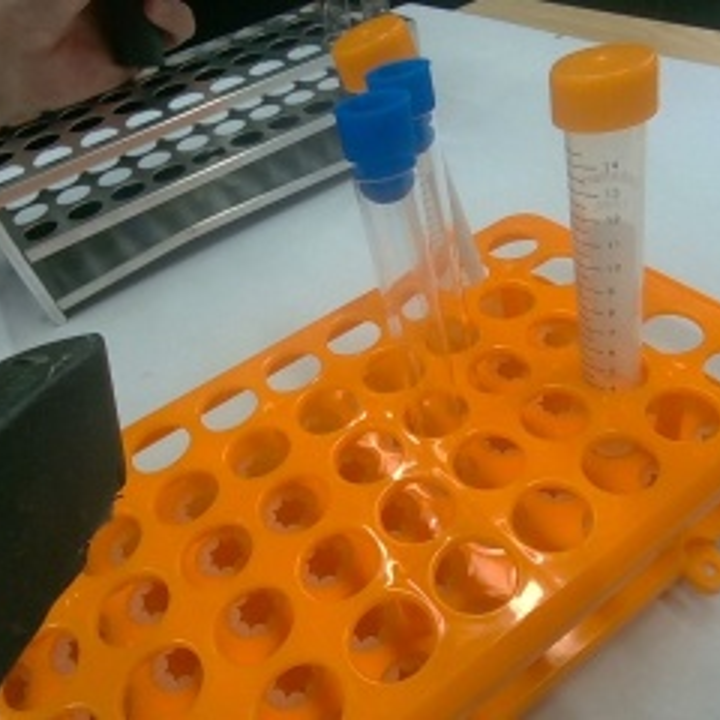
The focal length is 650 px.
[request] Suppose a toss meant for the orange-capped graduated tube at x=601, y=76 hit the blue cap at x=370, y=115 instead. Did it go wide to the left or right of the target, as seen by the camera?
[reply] left
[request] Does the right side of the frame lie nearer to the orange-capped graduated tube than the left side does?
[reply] yes
